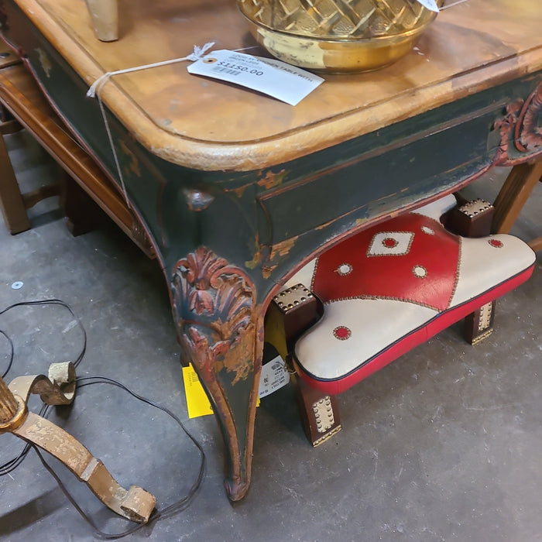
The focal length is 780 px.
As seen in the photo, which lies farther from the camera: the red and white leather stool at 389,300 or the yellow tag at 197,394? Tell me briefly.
The yellow tag is further.
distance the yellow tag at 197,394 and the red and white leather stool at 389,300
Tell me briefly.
Approximately 37.7 centimeters.
